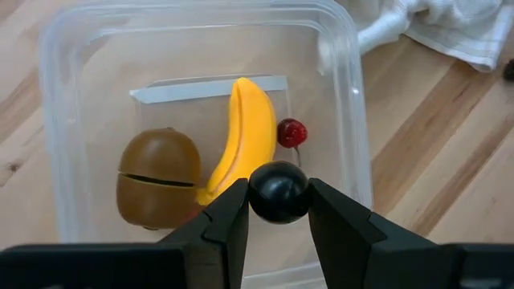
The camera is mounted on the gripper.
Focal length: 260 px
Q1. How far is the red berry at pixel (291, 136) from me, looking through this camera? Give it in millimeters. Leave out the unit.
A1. 199

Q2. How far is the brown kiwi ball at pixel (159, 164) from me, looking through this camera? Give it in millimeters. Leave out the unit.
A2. 161

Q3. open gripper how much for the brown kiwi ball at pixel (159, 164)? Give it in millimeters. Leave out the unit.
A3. 49

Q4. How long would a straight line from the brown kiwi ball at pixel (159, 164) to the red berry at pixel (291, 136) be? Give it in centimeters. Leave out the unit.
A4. 9.7

